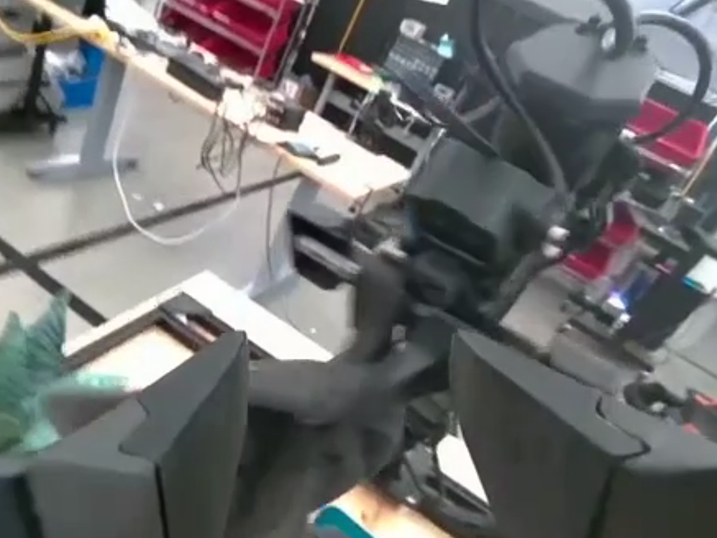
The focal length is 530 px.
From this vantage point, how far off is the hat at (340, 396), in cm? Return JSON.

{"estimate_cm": 23.4}

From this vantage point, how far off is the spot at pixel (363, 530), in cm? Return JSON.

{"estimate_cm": 58.3}

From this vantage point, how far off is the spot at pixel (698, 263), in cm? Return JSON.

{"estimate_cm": 373.9}

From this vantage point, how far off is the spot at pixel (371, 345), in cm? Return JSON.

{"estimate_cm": 25.3}

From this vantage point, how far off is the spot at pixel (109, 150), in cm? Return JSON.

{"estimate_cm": 284.5}

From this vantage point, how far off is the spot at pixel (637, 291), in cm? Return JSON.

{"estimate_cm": 393.1}

